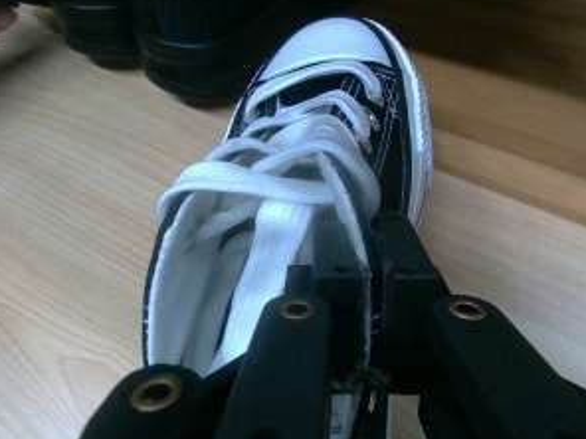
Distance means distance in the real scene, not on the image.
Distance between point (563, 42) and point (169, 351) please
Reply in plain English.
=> The direct distance between point (563, 42) and point (169, 351) works out to 29.5 cm.
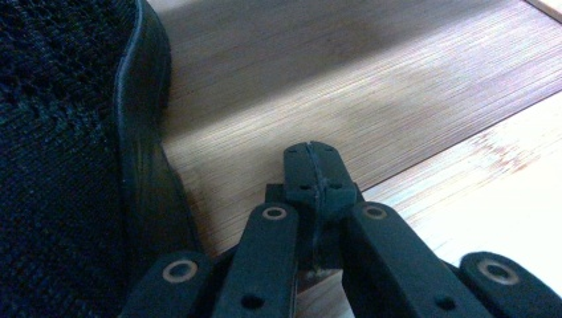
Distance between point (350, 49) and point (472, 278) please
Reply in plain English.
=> The direct distance between point (350, 49) and point (472, 278) works out to 12.6 cm.
